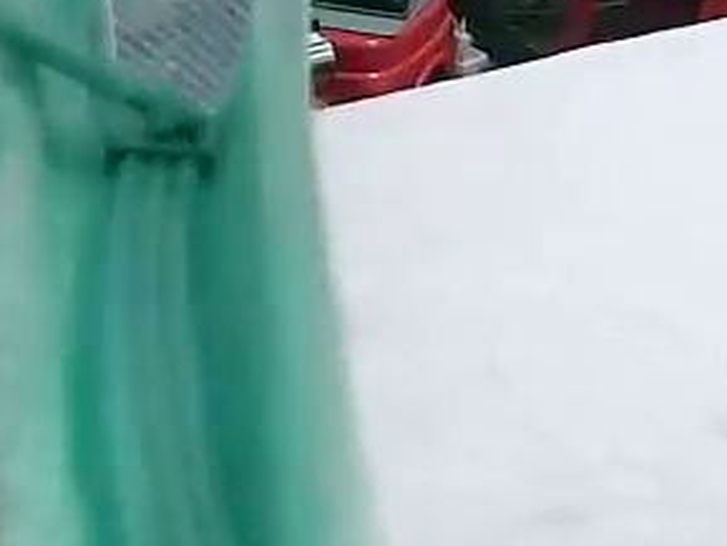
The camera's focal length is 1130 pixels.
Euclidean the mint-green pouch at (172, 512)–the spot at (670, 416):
0.27 m
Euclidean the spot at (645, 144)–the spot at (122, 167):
0.39 m
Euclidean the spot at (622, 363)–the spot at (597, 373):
0.01 m
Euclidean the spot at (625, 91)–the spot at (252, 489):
0.44 m
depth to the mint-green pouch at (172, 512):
0.10 m
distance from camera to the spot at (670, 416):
0.35 m
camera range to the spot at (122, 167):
0.11 m
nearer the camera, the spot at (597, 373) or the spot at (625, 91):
the spot at (597, 373)
